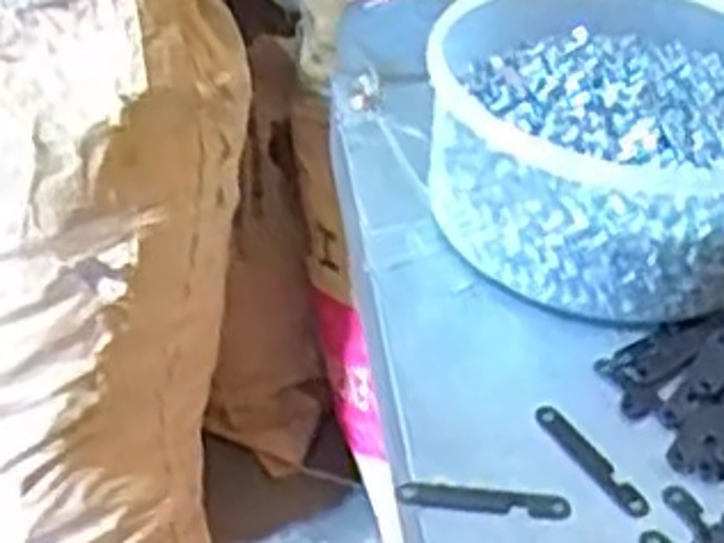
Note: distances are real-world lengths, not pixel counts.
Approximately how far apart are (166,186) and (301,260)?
359 mm

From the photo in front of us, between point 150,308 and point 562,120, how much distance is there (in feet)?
2.608

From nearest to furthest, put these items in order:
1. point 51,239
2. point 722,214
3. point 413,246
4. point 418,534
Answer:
1. point 418,534
2. point 722,214
3. point 413,246
4. point 51,239

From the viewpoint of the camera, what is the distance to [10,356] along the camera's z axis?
127.7 cm

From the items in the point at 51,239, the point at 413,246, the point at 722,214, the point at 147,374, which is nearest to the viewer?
the point at 722,214

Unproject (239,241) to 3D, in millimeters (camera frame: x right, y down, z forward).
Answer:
(-137, -34, 1611)

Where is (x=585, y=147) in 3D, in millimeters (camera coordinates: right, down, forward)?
(82, -45, 516)

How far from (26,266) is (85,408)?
15.5 centimetres

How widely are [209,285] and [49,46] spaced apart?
0.293m

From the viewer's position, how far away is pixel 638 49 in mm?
562

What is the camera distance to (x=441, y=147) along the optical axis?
53.0cm

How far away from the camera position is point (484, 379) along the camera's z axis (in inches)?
19.27

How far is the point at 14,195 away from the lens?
4.064 feet

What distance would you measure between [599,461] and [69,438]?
0.969m

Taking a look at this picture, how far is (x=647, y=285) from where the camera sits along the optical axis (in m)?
0.488

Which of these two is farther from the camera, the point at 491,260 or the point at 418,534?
the point at 491,260

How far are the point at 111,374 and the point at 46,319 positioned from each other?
0.093 meters

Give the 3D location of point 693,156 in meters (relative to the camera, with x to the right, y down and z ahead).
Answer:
(0.118, -0.041, 0.499)

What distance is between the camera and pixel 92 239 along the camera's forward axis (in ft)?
4.053

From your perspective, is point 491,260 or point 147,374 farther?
point 147,374

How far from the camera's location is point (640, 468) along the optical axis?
444mm

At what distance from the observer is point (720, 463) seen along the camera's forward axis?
442 mm

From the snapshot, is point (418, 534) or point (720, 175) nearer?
point (418, 534)
